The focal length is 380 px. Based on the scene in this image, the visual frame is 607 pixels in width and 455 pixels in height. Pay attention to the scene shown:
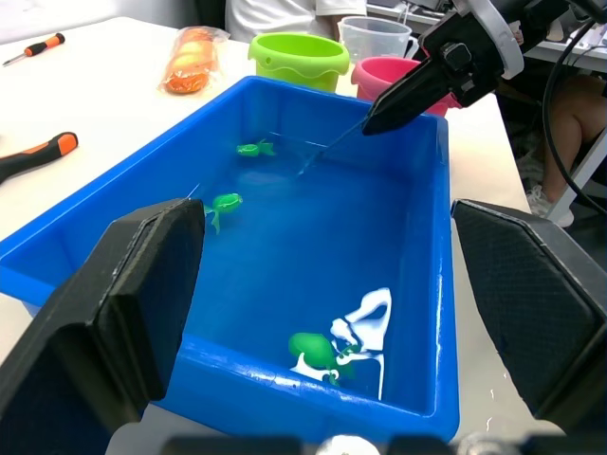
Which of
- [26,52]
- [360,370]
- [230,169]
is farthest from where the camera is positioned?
[26,52]

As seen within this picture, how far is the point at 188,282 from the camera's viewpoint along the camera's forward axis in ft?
0.274

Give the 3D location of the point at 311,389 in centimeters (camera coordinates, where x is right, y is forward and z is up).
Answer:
(0.4, 12.5, -5.5)

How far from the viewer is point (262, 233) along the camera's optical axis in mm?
283

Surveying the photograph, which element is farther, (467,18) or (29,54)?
(29,54)

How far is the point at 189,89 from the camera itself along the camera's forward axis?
1.664ft

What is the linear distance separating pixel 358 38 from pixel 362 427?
49.3 cm

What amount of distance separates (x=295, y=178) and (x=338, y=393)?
251 mm

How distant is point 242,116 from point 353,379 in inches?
10.06

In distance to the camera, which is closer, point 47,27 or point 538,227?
point 538,227

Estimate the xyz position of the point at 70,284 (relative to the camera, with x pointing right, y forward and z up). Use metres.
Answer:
(-0.036, 0.059, -0.009)

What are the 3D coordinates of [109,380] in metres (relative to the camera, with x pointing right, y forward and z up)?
(-0.031, 0.061, -0.025)

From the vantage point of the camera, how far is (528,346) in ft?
0.224

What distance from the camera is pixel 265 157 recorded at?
37.4 centimetres

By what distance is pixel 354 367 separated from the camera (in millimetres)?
199

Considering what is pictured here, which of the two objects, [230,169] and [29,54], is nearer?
[230,169]

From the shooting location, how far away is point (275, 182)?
0.344 metres

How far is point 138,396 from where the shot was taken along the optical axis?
0.218 feet

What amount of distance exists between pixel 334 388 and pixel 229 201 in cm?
19.8

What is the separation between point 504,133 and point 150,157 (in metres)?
0.500

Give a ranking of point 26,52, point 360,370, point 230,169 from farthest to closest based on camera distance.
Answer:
point 26,52 > point 230,169 > point 360,370

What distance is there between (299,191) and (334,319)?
143 mm

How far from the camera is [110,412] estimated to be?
63mm
